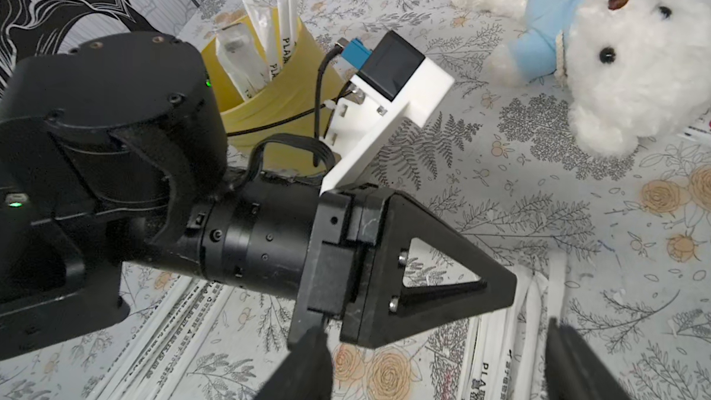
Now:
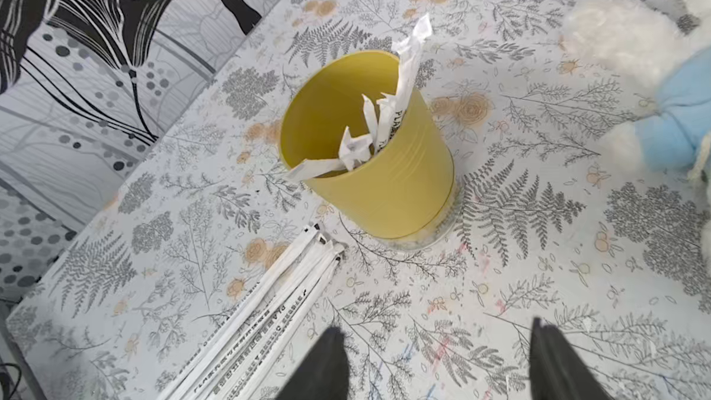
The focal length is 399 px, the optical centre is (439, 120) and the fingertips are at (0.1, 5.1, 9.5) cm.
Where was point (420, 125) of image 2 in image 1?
[313, 58]
